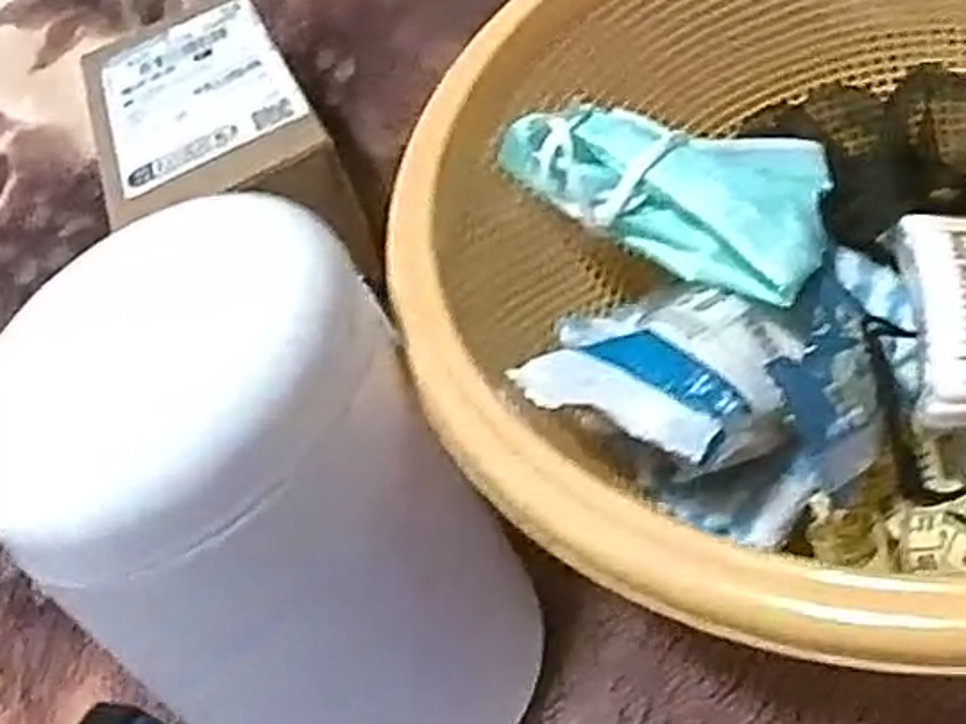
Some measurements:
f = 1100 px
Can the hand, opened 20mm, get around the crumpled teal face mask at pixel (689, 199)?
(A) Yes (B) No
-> B
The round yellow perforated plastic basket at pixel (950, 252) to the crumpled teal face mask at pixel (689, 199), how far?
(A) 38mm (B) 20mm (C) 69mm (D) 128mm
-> C
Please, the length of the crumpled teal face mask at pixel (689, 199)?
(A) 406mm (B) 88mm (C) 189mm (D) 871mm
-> B
